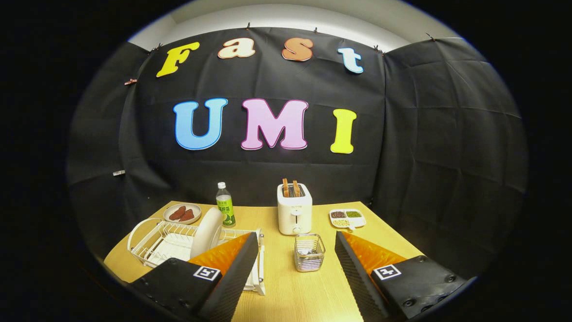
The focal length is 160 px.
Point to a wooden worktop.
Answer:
(295, 300)

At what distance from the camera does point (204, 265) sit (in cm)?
7.5

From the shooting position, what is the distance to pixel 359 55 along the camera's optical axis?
2.708ft

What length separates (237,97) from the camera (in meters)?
0.763

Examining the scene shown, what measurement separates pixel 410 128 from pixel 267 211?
1029 mm

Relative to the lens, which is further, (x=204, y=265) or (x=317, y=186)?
(x=317, y=186)

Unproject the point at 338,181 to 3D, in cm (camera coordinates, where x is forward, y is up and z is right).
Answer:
(92.2, -13.9, 31.5)

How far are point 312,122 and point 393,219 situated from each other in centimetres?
91.9

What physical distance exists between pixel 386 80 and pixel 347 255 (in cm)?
132.1

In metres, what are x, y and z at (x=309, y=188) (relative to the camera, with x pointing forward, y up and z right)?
(0.895, -0.177, 0.133)

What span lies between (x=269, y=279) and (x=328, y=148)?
782 millimetres

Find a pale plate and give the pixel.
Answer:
(207,231)

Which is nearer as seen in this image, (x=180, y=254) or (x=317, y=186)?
(x=180, y=254)

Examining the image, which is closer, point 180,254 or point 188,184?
point 180,254

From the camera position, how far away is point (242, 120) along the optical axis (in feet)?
2.580

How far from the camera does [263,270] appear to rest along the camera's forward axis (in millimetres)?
339

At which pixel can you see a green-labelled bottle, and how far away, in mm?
(224, 205), 551 mm

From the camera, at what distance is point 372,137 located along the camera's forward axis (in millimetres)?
927

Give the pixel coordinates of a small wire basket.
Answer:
(308,252)

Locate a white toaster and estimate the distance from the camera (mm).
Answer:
(294, 209), 505 mm

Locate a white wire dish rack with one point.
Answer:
(156,241)

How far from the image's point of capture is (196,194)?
81.2 centimetres

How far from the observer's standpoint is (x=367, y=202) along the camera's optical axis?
3.254ft
